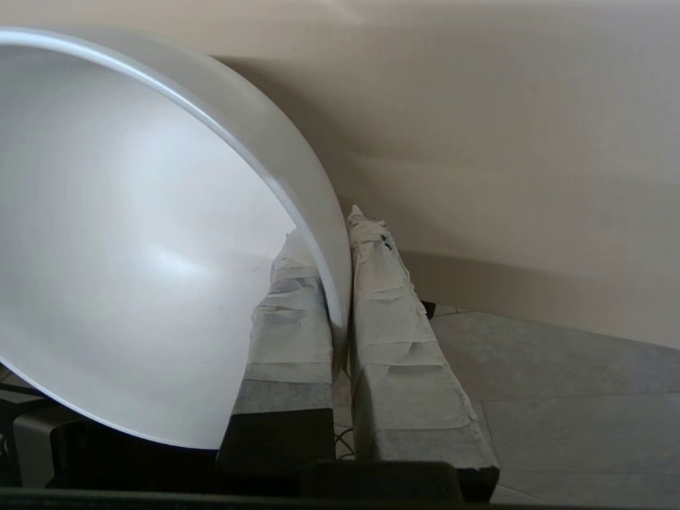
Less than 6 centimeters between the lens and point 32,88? no
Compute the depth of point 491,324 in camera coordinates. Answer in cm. 128.8 centimeters
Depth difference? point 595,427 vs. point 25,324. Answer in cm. 124.5 centimeters
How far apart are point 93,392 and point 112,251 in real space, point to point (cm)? 4.6 centimeters
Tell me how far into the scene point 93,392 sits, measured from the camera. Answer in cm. 14.1 centimeters
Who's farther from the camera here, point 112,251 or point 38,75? point 112,251
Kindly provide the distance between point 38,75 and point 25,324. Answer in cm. 7.8 centimeters
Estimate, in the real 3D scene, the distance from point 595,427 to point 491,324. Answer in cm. 45.8 centimeters
